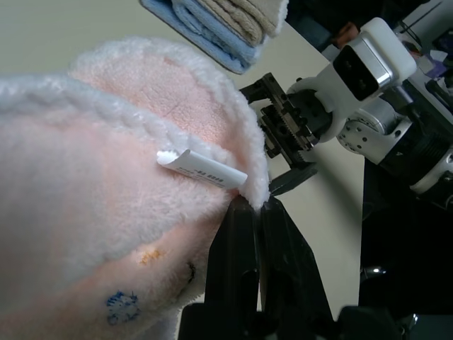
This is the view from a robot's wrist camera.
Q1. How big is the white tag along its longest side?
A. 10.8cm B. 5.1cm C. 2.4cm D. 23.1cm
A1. B

